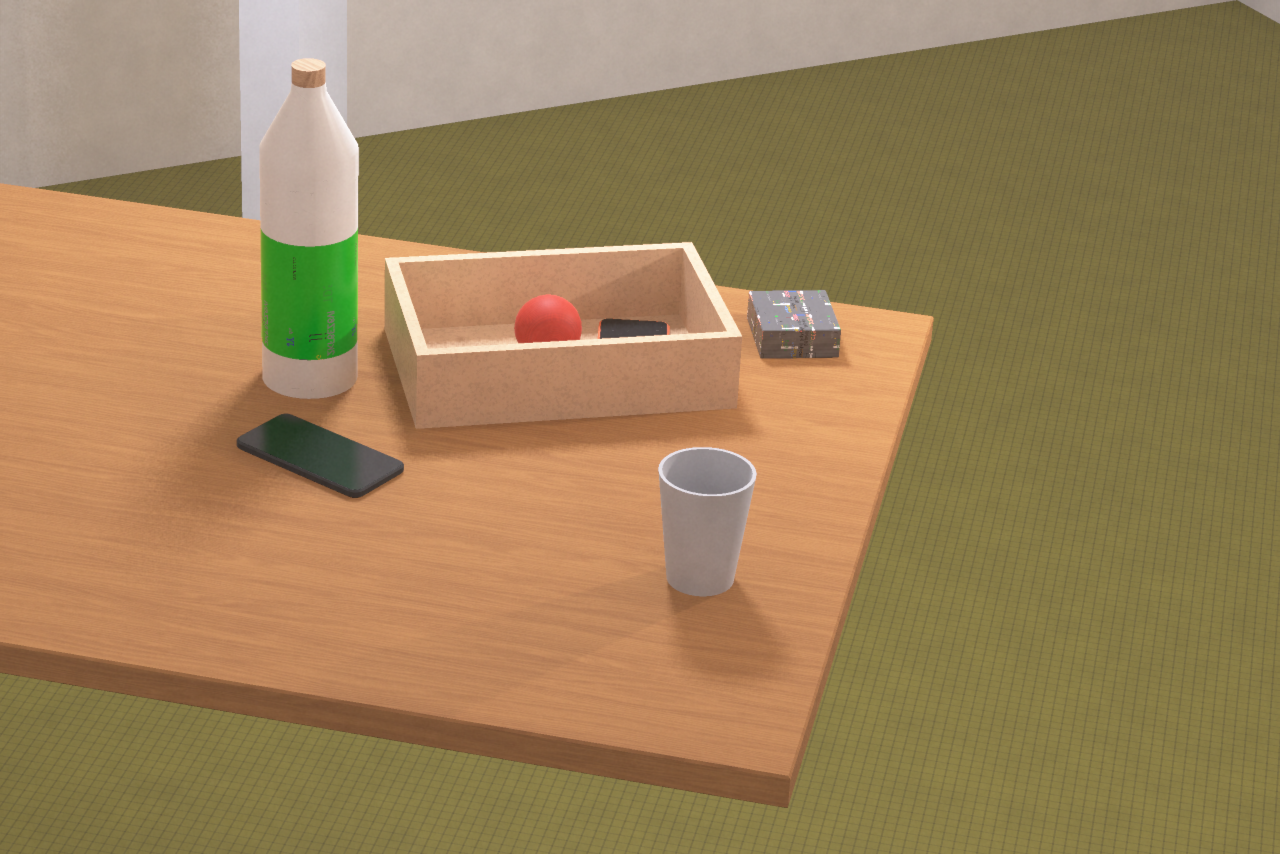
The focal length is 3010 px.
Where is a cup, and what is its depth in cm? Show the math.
Position in the image: (704, 517)
Opposite edges: (707, 447), (707, 595)
Size in pixels = 595 − 447 = 148 px
Actual size ≈ 12.3 cm
Depth = focal length × actual size / size in pixels = 3010 × 12.3 / 148 = 250.2 cm
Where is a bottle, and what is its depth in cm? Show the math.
Position in the image: (309, 242)
Opposite edges: (308, 58), (308, 398)
Size in pixels = 398 − 58 = 340 px
Actual size ≈ 31.8 cm
Depth = focal length × actual size / size in pixels = 3010 × 31.8 / 340 = 281.5 cm
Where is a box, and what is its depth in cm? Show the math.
Position in the image: (793, 324)
Opposite edges: (749, 325), (838, 323)
Size in pixels = √((838 − 749)² + (325 − 323)²) = 89 px
Actual size ≈ 8.5 cm
Depth = focal length × actual size / size in pixels = 3010 × 8.5 / 89 = 287.5 cm
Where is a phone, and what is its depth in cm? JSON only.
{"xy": [320, 455], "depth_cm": 265.4}
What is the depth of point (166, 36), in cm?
512.2
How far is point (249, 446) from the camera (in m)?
2.663
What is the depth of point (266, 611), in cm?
244.4
